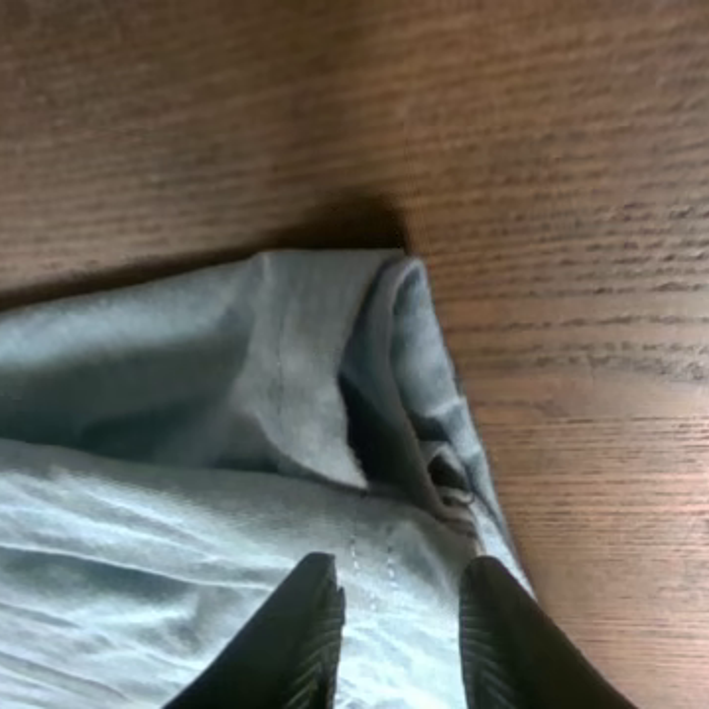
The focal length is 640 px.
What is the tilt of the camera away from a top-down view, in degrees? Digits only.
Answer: 37
